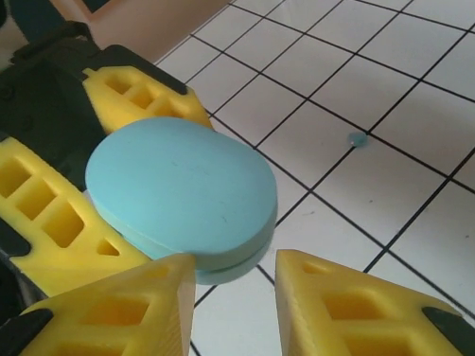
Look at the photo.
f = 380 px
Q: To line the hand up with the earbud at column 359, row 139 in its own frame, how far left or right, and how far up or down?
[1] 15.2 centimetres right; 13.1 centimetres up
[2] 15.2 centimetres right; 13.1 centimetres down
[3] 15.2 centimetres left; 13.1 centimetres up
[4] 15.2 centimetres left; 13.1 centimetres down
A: [2] 15.2 centimetres right; 13.1 centimetres down
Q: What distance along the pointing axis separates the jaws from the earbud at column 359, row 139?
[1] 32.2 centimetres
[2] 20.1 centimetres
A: [1] 32.2 centimetres
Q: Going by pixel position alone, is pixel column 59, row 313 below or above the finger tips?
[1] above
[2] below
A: [2] below
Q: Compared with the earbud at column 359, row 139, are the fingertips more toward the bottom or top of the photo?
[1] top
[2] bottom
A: [2] bottom
